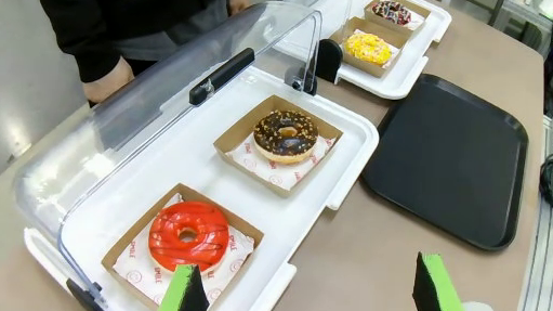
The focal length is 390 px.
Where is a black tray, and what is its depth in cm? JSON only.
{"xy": [448, 159], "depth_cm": 60.8}
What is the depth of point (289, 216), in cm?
49.6
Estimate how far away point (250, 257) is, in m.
0.441
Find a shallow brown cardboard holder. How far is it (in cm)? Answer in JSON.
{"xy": [241, 224], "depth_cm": 45.8}
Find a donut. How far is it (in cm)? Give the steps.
Position in the image: (188, 234)
Opposite edges: (149, 234), (228, 237)
Size in pixels = sqrt((228 - 149)^2 + (237 - 234)^2) = 79 px
Physical size: about 9.2 cm
Depth = focal length * physical size / size in pixels = 390 * 9.2 / 79 = 45.4 cm
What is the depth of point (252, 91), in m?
0.649
